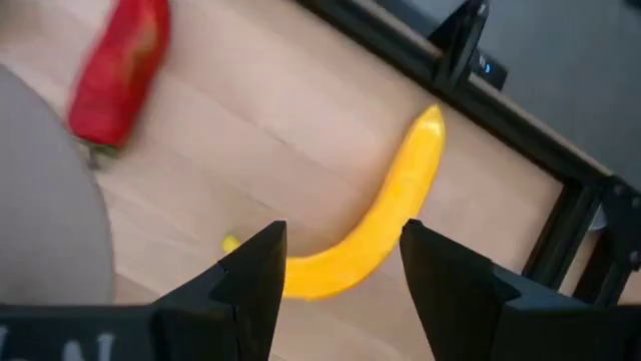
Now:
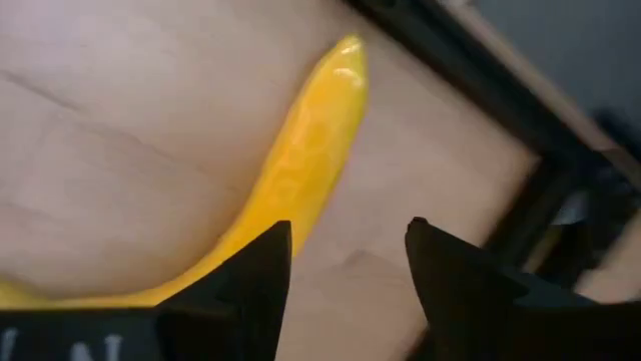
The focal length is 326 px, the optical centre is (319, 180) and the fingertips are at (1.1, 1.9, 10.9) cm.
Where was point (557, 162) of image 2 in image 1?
[579, 185]
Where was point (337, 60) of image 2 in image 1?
[426, 120]
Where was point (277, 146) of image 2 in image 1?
[392, 171]
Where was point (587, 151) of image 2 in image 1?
[602, 177]
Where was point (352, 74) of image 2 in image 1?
[435, 128]
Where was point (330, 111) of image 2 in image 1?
[423, 150]
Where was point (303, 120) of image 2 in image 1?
[408, 155]
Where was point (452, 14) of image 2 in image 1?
[492, 96]
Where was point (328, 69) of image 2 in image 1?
[421, 125]
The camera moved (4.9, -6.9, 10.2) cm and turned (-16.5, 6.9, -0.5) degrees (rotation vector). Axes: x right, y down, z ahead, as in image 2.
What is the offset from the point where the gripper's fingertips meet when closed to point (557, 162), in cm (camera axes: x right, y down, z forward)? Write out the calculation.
In image 1: (579, 185)
Lens distortion: small
Corrected for the turn = (579, 185) rotated by (16.5, -6.9, 0.5) degrees = (528, 94)
Parallax in y = 94 - 162 = -68 px
Pixels from centre = 94 - 180 = -86 px
Depth = (focal length × move down - pixels from centre × move ahead) / parallax = (326 × (-6.9) - (-86) × 10.2) / (-68) = (-2249.4 - (-877.2)) / (-68) = -1372.2 / (-68) = 20.2 cm
Right of the camera ≈ 15.0 cm
Down from the camera ≈ -1.1 cm
Offset = (right, down, depth) - fingertips = (15.0, -1.1, 20.2) - (1.1, 1.9, 10.9) = (13.9, -3.0, 9.3) cm
Would the fingertips close on that exact spot? no
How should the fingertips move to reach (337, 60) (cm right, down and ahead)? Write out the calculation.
In image 1: (426, 120)
Lens distortion: small
Corrected for the turn = (426, 120) rotated by (16.5, -6.9, 0.5) degrees = (393, 19)
Parallax in x = 393 - 337 = 56 px
Pixels from centre = 393 - 319 = 74 px
Depth = (focal length × move right - pixels from centre × move ahead) / parallax = (326 × 4.9 - 74 × 10.2) / 56 = (1597.4 - 754.8) / 56 = 842.6 / 56 = 15.0 cm
Right of the camera = (x - centre x) × depth / focal length = (337 - 319) × 15.0 / 326 = 0.8 cm
Down from the camera = (y - centre y) × depth / focal length = (60 - 180) × 15.0 / 326 = -5.5 cm
Offset = (right, down, depth) - fingertips = (0.8, -5.5, 15.0) - (1.1, 1.9, 10.9) = (-0.3, -7.4, 4.1) cm
Would the fingertips close on that exact spot? no
